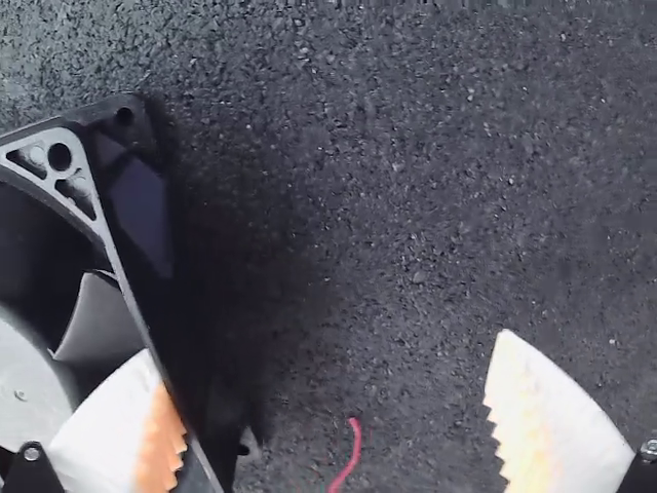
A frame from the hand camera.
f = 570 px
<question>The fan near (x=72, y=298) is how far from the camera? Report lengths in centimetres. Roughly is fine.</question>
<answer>Depth: 10 centimetres.</answer>
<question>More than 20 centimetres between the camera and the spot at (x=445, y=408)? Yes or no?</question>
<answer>no</answer>
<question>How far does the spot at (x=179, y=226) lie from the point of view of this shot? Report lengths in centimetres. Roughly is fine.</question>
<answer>About 11 centimetres.</answer>
